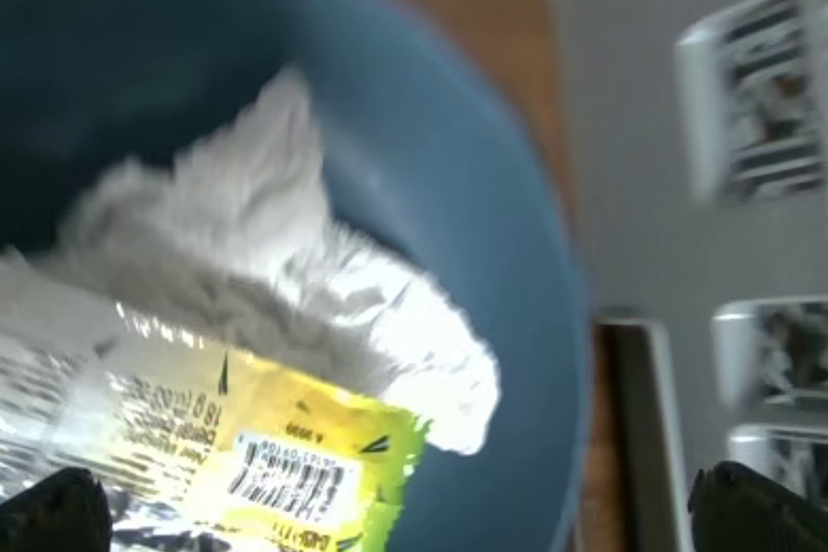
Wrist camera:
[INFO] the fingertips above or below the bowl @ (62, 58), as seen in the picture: below
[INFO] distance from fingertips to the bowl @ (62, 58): 5.0 in
